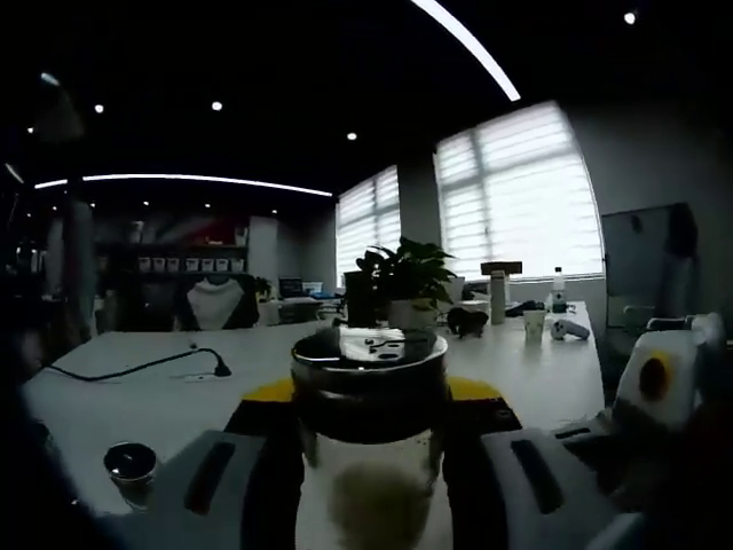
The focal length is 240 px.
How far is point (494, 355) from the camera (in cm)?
52.1
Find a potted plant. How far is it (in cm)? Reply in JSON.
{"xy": [408, 275], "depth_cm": 87.6}
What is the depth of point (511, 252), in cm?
201.7
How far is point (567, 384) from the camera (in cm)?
27.7
